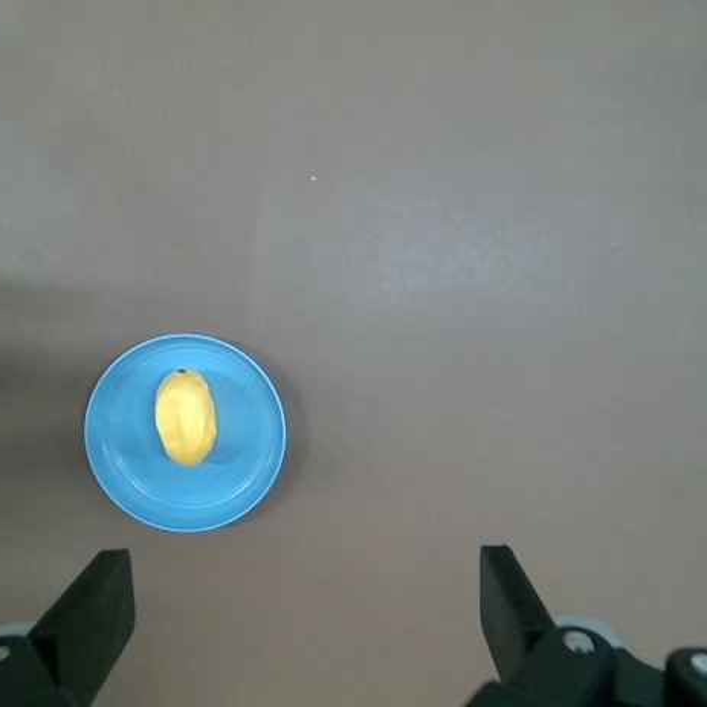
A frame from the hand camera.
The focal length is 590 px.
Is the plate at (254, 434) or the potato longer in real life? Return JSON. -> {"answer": "plate"}
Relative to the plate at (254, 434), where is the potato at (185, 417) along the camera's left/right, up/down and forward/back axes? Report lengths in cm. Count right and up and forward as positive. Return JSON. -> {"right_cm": -5.4, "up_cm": 2.4, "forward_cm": -5.8}
